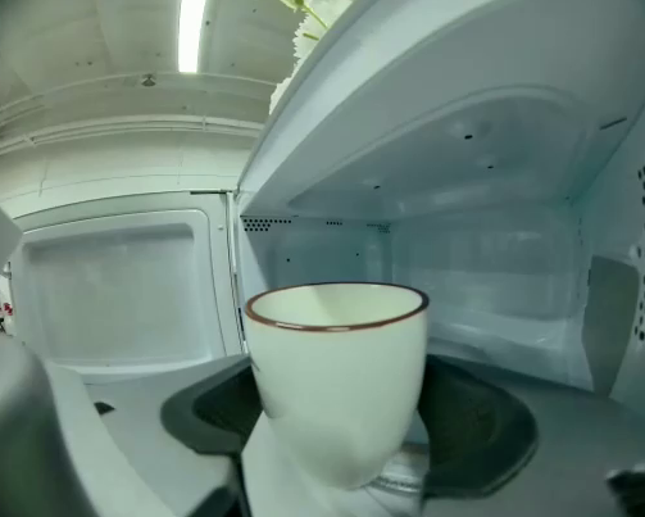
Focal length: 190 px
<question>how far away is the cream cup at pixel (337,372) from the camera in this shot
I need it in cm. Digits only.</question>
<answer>4.7</answer>
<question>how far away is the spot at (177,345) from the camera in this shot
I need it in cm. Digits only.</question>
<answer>19.0</answer>
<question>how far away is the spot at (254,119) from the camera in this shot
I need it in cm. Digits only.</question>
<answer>251.7</answer>
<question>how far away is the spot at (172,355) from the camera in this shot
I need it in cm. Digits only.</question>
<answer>18.7</answer>
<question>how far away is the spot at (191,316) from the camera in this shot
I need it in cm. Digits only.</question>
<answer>19.7</answer>
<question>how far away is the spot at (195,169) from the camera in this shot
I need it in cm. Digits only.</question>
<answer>244.2</answer>
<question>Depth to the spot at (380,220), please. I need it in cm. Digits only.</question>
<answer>31.3</answer>
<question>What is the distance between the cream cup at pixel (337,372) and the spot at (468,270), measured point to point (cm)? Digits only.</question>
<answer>28.5</answer>
